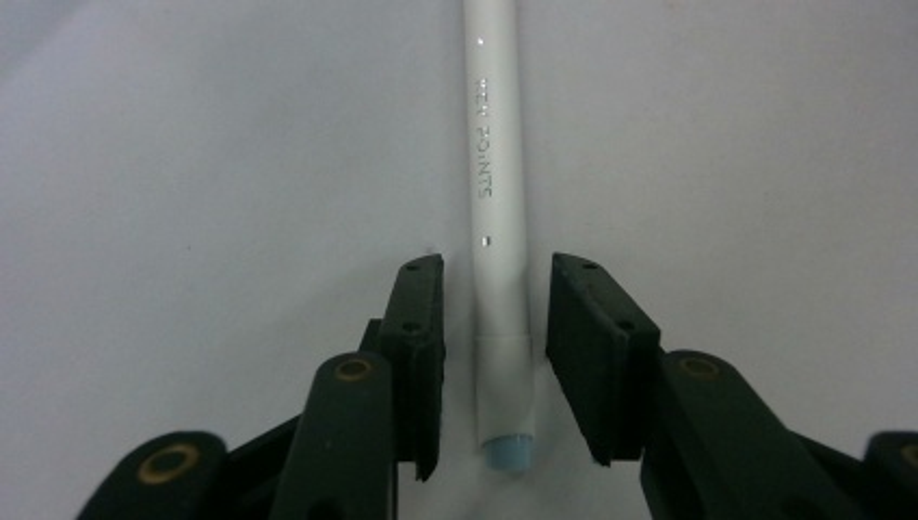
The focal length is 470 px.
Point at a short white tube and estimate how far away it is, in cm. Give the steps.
Position in the image: (492, 74)
Edge pixels: (475, 235), (525, 234)
Size in the image = √((525 - 475)² + (235 - 234)²) = 50 px
Real size ≈ 1.1 cm
Depth = focal length · real size / size in the image = 470 · 1.1 / 50 = 10.3 cm
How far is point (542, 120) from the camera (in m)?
0.120
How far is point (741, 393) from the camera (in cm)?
6.2
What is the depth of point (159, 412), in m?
0.109
